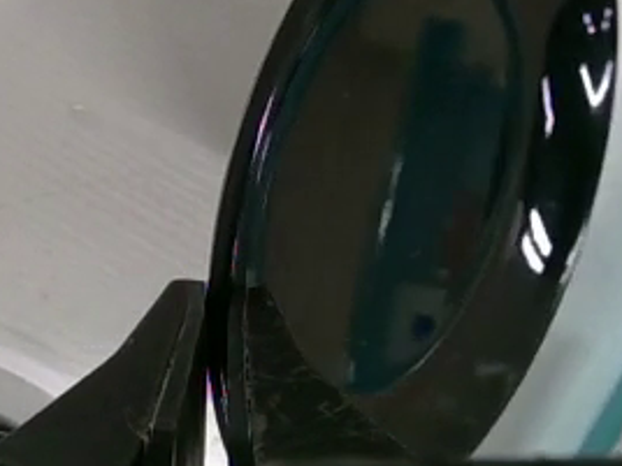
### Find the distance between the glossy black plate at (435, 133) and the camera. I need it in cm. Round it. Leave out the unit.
19

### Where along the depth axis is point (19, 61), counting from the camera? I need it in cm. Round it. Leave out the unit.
24

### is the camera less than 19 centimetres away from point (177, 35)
No.

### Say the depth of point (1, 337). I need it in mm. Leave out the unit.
261

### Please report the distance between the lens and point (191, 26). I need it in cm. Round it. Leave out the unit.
26

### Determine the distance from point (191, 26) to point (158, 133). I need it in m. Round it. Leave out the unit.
0.03

